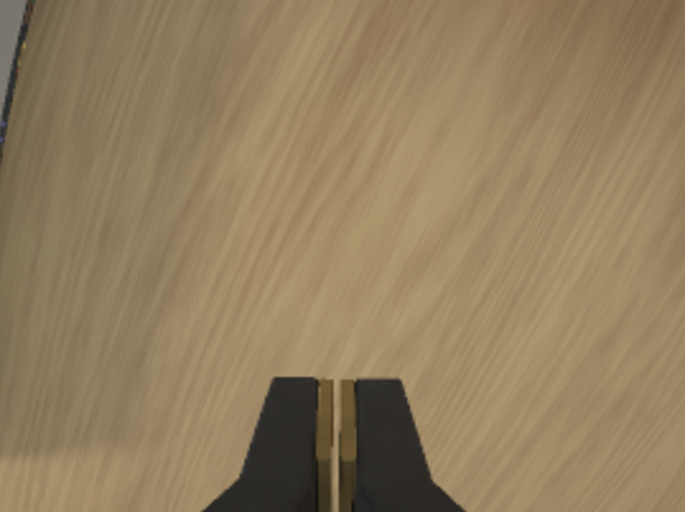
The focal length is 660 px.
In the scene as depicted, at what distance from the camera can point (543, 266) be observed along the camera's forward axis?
0.492 ft

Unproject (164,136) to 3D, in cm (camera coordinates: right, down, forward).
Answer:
(-3.8, -2.6, 13.8)

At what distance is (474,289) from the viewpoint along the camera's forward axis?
5.96 inches

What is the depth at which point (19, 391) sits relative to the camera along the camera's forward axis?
0.16 metres

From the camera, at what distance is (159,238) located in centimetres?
14.5

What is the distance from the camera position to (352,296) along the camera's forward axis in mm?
151

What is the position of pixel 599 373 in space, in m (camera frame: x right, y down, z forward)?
(0.066, 0.030, 0.160)

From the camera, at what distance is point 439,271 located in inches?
5.89

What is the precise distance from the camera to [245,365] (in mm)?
156

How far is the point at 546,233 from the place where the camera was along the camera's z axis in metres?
0.15

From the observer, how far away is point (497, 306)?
0.502 feet

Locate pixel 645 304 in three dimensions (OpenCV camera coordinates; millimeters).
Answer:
(76, 11, 154)
